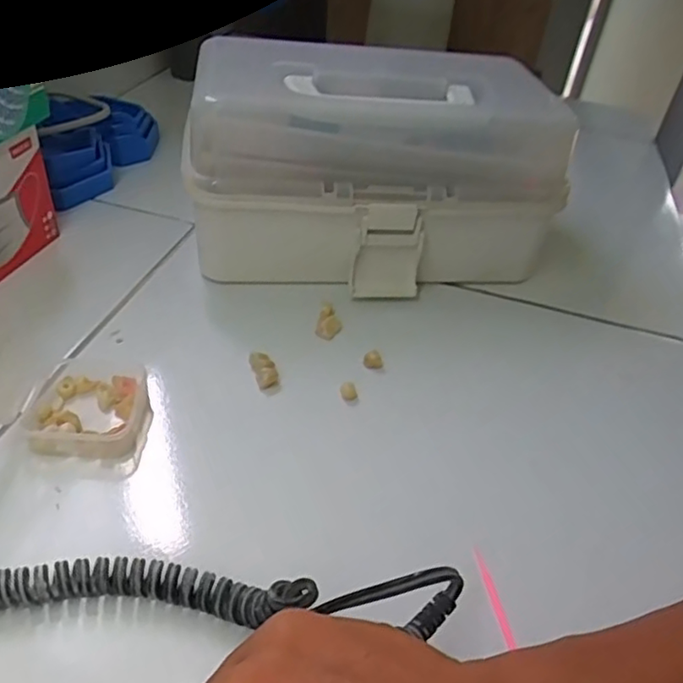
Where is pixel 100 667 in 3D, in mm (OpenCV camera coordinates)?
(-95, 128, 243)

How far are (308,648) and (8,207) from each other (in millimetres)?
343

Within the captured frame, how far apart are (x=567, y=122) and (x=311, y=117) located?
162mm

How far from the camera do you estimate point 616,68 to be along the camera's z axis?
3.738 ft

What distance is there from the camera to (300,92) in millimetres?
397

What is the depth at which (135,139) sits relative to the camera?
0.536m

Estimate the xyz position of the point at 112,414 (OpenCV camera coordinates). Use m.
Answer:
(-0.125, 0.040, 0.336)

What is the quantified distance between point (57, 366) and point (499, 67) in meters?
0.347

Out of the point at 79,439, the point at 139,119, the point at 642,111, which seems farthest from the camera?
the point at 642,111

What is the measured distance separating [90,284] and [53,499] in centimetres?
17.1

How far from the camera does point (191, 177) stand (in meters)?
0.390

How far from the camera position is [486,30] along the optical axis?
2.530 feet

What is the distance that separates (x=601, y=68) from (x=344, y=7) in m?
0.705

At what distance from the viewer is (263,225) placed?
40.0 centimetres

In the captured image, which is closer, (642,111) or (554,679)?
(554,679)

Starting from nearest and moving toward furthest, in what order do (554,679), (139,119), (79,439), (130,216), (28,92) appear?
(554,679) → (79,439) → (28,92) → (130,216) → (139,119)

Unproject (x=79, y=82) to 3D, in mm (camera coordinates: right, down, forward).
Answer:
(-265, -262, 622)

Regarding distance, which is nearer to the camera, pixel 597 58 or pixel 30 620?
pixel 30 620

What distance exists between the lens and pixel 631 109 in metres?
1.070

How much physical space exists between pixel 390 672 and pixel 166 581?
11.9cm

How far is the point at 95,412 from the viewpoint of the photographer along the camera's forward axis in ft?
1.102

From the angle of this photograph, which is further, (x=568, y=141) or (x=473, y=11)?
(x=473, y=11)

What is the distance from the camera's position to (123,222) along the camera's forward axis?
1.575 feet
